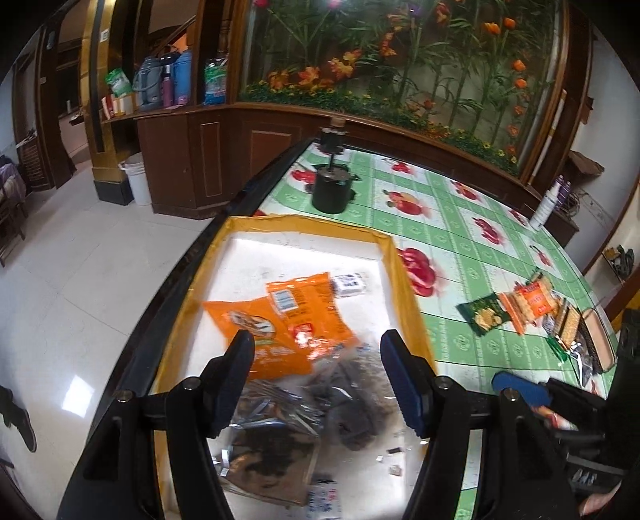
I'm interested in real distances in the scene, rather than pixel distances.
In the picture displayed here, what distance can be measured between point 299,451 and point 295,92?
1383mm

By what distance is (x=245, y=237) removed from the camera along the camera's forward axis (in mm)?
269

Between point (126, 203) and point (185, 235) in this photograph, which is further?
point (126, 203)

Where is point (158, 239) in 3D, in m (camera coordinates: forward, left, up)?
(1.279, 0.983, 0.184)

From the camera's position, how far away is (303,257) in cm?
27.5

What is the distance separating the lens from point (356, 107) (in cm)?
107.8

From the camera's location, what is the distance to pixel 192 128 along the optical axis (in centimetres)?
104.9

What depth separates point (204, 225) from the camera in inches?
56.16

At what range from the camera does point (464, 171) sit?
1.129m

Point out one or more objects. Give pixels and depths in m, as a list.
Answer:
- orange packets (287,320): 0.205 m
- yellow-rimmed tray (404,276): 0.232 m

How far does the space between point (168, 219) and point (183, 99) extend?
2.626 ft

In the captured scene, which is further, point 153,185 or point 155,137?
point 153,185

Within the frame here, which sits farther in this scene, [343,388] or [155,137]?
[155,137]

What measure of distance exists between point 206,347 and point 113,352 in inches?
41.28

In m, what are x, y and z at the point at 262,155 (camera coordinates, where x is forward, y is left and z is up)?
(1.271, 0.317, 0.645)

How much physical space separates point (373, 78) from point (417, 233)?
1092mm

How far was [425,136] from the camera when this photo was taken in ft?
3.568

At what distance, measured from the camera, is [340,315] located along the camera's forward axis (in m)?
0.235
